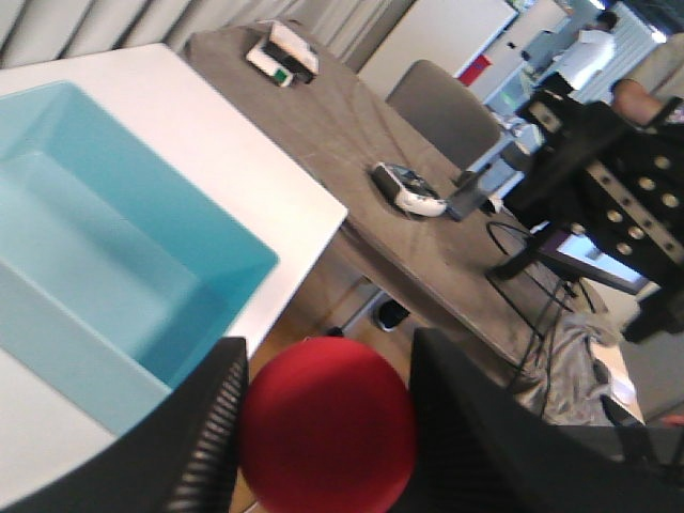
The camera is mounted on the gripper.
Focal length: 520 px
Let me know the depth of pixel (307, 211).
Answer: about 96.1 centimeters
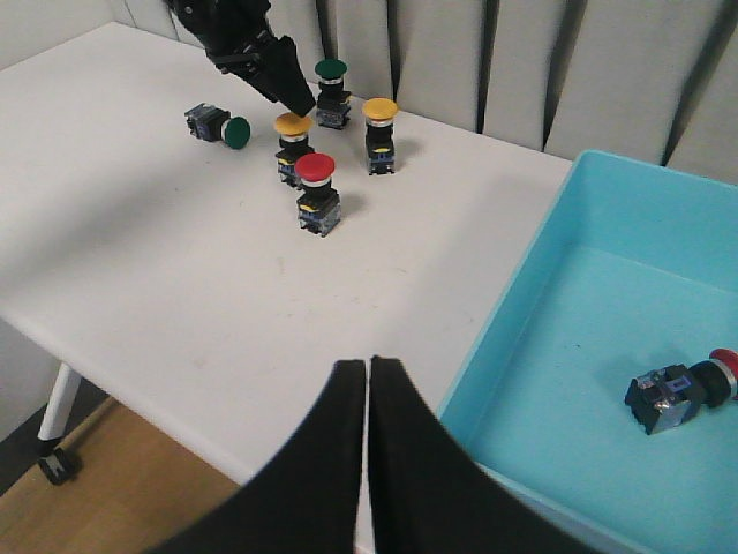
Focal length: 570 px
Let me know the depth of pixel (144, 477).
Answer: about 113.4 centimeters
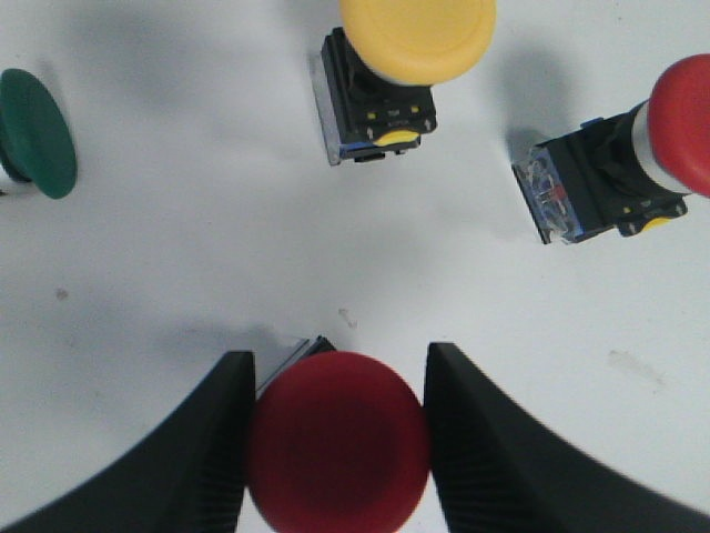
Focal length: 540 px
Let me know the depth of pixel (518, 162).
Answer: about 20.8 centimeters
